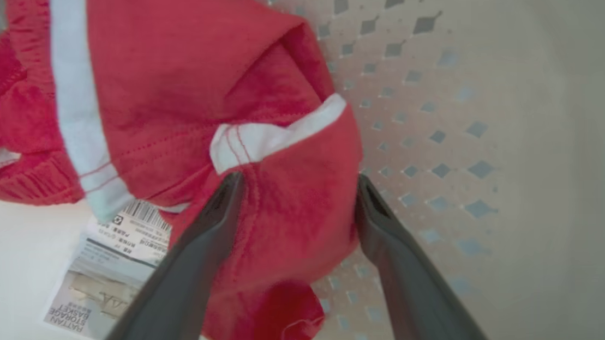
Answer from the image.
### What depth would a depth sensor at the camera report for the surface at [329, 17]? I need it in inches. Leave out the unit.
4.1

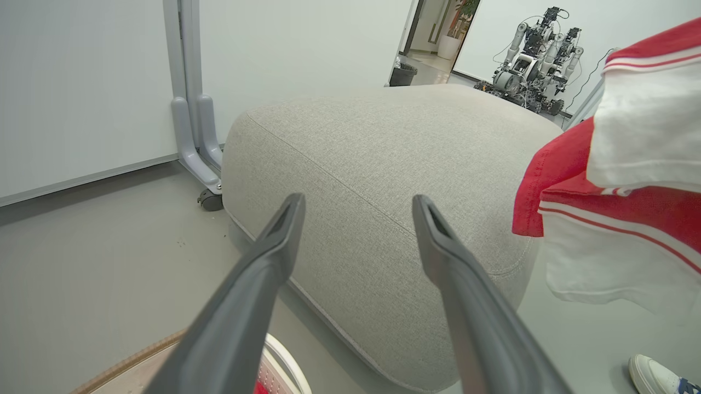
### What depth would a depth sensor at the camera report for the dark bin located at [402, 74]? I need it in inches. Leave out the unit.
54.7

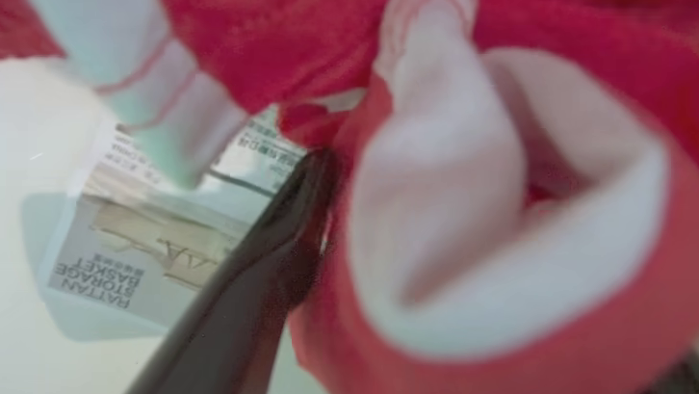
### What depth would a depth sensor at the camera report for the surface at [148, 203]? I need it in inches. Leave out the unit.
5.2

